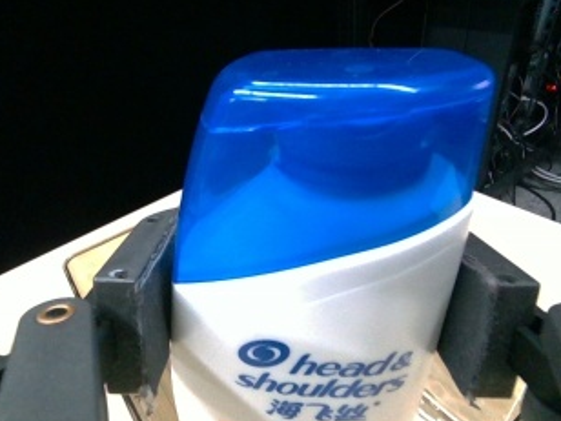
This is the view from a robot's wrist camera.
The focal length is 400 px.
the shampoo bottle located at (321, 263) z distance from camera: 7 centimetres
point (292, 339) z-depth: 7 centimetres
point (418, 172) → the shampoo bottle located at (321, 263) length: 2 centimetres
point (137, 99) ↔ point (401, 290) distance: 95 centimetres
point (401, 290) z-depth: 7 centimetres
